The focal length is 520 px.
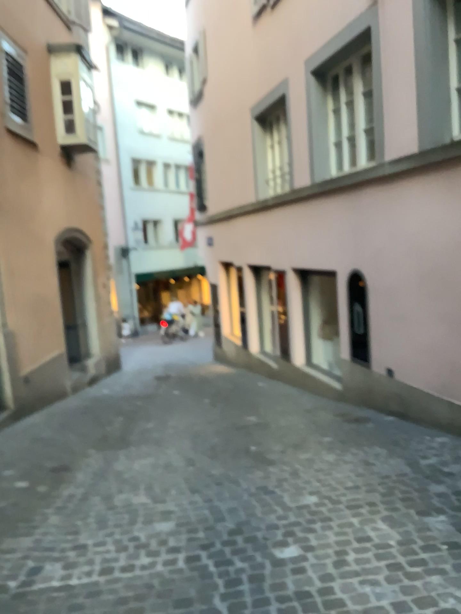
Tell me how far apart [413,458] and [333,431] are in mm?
1038

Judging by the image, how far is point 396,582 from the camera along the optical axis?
225 cm

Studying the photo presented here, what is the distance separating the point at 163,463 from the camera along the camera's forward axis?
4406 mm

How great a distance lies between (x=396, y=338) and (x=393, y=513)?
2.27 meters

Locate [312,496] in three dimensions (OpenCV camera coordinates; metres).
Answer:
(0.53, 1.26, 3.33)

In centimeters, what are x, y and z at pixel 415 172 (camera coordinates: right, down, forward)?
(160, -110, 447)

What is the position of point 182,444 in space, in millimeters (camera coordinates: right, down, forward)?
(-446, 1365, 4941)

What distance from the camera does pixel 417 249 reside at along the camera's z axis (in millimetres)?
4613

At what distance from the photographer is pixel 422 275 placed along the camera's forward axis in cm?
464

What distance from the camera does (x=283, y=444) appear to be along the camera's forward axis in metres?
4.62

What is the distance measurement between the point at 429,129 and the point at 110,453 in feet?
13.2

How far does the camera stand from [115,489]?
3.89 meters

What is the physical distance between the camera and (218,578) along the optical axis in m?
2.47

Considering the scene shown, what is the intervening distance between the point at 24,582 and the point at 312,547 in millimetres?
1489

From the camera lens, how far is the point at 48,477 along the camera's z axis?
428 cm

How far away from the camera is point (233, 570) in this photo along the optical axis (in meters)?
2.52

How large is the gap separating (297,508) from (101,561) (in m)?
1.18
